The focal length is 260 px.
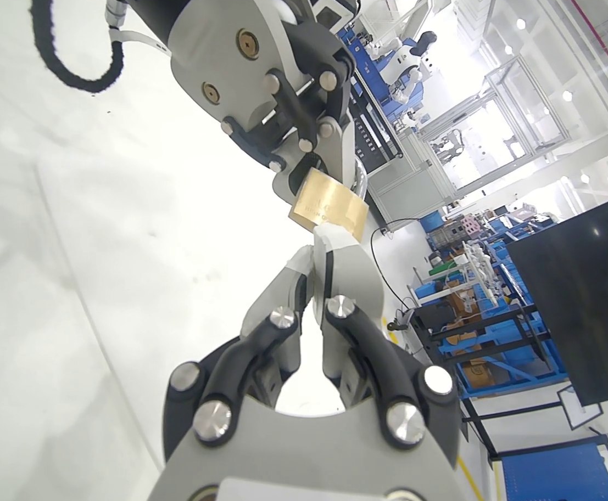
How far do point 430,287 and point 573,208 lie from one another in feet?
13.61

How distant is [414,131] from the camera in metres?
2.89

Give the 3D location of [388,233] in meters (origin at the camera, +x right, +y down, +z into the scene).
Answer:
(1.133, -0.230, 3.442)

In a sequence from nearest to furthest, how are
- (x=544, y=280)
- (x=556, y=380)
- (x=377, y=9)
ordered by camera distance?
1. (x=544, y=280)
2. (x=556, y=380)
3. (x=377, y=9)

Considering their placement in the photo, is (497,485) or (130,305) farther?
(497,485)

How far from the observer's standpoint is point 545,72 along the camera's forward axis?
14.034 ft

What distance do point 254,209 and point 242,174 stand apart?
0.217 feet

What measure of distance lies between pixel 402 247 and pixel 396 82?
207.3cm

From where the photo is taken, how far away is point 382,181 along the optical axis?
10.039ft

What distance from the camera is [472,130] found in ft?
9.27

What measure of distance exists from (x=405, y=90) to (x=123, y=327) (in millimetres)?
3685

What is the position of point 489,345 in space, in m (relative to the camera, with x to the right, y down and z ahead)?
(1.758, 0.897, 2.424)

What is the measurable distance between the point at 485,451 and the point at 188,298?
382.5cm

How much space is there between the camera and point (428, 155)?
2791 mm

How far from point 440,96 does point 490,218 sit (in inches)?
109.01

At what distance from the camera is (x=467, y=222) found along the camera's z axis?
17.019 feet

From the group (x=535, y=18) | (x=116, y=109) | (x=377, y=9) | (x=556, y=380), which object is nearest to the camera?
(x=116, y=109)

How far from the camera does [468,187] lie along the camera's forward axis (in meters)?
2.70

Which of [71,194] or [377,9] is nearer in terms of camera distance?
[71,194]

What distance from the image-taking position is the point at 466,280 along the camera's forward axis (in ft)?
10.40

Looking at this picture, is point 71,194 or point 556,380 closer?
point 71,194

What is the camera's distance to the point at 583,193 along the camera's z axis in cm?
446.5

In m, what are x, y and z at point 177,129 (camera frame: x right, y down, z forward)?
(-0.173, -0.168, 0.346)
